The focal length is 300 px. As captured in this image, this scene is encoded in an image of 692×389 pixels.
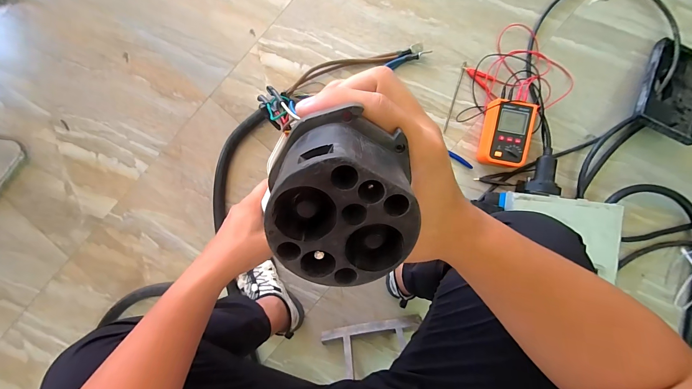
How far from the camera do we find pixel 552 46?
2.659 feet

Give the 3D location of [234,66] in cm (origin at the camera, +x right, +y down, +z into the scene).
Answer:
(-31.4, -36.0, 84.1)

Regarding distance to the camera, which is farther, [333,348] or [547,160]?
[333,348]

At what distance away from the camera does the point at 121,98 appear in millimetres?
865

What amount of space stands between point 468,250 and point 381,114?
11.1 cm

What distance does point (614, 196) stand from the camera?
0.78 metres

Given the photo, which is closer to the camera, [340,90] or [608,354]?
[340,90]

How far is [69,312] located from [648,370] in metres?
1.26

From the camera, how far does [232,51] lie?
842 mm

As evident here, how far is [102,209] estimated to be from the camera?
862mm

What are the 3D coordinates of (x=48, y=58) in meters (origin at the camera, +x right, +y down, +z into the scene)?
(-0.887, -0.405, 0.888)

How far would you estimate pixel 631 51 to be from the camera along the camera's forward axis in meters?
0.81

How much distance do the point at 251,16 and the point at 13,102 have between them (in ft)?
2.51

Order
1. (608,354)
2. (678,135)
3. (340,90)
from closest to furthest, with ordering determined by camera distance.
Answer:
(340,90) < (608,354) < (678,135)

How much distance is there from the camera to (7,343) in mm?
903

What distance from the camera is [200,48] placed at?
842 millimetres

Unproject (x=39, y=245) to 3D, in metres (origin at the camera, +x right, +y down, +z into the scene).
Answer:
(-0.985, 0.163, 0.957)

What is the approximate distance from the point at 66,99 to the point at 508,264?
1.20 meters

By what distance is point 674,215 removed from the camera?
2.598 feet

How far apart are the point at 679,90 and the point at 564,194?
0.40 meters

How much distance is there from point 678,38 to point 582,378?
1.03 m

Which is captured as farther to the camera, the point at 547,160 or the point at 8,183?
the point at 8,183

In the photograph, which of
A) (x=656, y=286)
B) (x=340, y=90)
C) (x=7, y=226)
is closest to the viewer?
(x=340, y=90)
